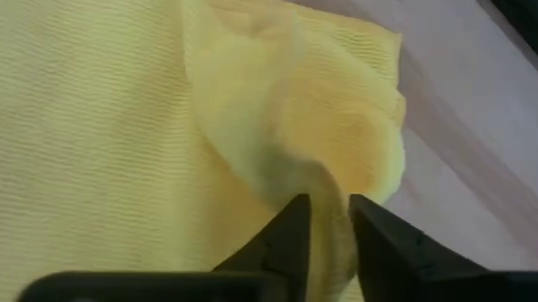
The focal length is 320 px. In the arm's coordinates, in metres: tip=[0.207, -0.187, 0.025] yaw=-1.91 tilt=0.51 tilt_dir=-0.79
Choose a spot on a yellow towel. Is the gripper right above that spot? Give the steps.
Yellow towel: at (189, 100)
Where the gripper would land: (329, 205)
Offset right in the picture ~ -0.049 m
Offset up in the picture ~ 0.041 m
Picture right, in the arm's axes = (cos(yaw), sin(yaw)) = (cos(-1.91), sin(-1.91)) = (-0.333, -0.943)
Picture up, in the arm's axes = (-sin(yaw), cos(yaw)) = (0.943, -0.333)
Move = offset right * picture right + offset up * picture up = -0.049 * (-0.333, -0.943) + 0.041 * (0.943, -0.333) = (0.055, 0.033) m
Goal = tip + move = (0.207, -0.187) + (0.055, 0.033) = (0.262, -0.154) m
Length of the move = sqrt(0.055**2 + 0.033**2) = 0.064 m
Lined up (within 0.02 m)? 0.064 >= 0.02, so no
